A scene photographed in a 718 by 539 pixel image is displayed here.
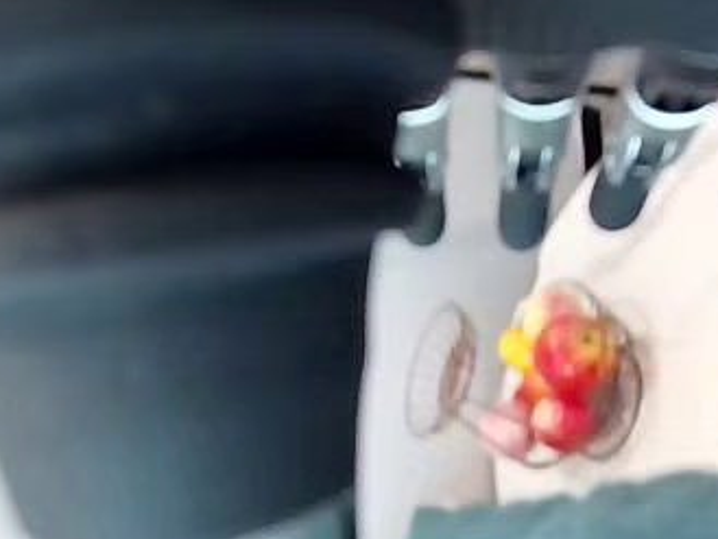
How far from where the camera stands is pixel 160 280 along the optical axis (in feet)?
0.210

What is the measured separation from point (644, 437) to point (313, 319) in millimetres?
633

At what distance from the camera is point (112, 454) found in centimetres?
9.4

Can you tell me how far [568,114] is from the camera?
13.1 centimetres

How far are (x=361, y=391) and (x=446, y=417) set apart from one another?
950mm

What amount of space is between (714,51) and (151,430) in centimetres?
8.8

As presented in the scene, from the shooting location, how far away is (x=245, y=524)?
104 millimetres

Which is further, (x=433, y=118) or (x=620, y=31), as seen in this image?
(x=433, y=118)

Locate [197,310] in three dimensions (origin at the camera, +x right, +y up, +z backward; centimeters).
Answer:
(-1.7, -0.5, -7.0)

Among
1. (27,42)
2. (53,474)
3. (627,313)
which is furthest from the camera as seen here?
(627,313)

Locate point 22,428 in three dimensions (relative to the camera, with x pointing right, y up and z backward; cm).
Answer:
(-4.0, -1.9, -8.1)

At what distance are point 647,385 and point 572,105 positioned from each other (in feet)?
1.975

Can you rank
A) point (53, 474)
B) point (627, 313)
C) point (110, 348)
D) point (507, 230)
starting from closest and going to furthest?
point (110, 348)
point (53, 474)
point (507, 230)
point (627, 313)

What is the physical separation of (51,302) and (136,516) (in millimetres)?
50

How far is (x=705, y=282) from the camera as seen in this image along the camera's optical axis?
61.7cm

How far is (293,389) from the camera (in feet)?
0.314

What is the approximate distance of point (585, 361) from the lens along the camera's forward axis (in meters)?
0.702

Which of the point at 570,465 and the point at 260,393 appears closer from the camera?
the point at 260,393

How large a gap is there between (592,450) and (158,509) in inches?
26.80

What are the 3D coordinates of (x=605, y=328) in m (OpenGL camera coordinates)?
(0.280, -0.065, -0.725)

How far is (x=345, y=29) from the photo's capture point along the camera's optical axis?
0.204 feet

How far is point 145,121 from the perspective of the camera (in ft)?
0.193

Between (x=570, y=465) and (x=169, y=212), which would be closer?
(x=169, y=212)
